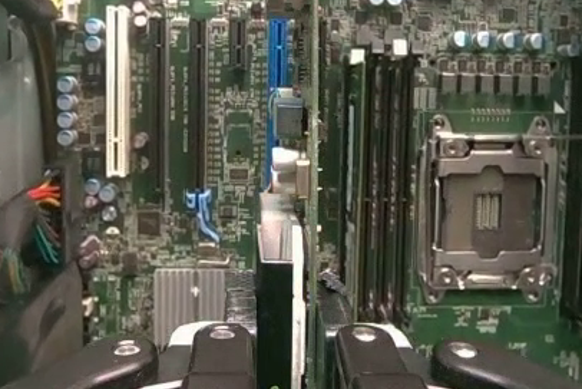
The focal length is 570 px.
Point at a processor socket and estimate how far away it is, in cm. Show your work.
Position in the image: (485, 214)
Endpoints: (486, 288), (488, 133)
Span in pixels = sqrt((488 - 486)^2 + (288 - 133)^2) = 155 px
Physical span: about 8.4 cm
Depth = focal length * physical span / span in pixels = 570 * 8.4 / 155 = 30.9 cm
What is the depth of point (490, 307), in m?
0.310
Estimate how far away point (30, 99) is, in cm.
28.0
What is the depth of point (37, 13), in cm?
23.9
